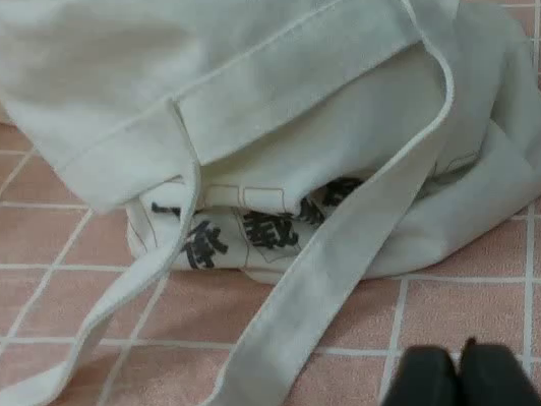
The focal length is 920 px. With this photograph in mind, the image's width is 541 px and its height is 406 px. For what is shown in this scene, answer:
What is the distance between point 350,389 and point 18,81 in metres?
0.26

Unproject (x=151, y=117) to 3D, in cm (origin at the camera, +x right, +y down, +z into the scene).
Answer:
(-3.9, -2.8, 31.3)

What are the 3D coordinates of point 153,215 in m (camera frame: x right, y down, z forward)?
(-0.041, 0.004, 0.340)

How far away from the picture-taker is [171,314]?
348 millimetres

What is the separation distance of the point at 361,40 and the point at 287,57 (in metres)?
0.03

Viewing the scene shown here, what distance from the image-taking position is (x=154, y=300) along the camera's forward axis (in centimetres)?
35.5

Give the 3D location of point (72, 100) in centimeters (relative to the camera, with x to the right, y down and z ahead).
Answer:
(-6.8, -3.6, 33.5)

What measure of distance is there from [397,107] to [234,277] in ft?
0.31

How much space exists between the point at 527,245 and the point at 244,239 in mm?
108

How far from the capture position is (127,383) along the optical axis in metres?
0.33

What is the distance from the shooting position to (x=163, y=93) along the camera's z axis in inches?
12.28

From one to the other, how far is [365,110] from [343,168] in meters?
0.02

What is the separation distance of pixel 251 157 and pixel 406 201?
0.06 metres

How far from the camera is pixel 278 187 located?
0.32m

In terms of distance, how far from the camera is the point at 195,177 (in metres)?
0.31

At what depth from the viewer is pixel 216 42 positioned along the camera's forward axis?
0.30 meters

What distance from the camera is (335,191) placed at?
0.33 metres

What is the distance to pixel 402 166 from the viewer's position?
0.31 meters
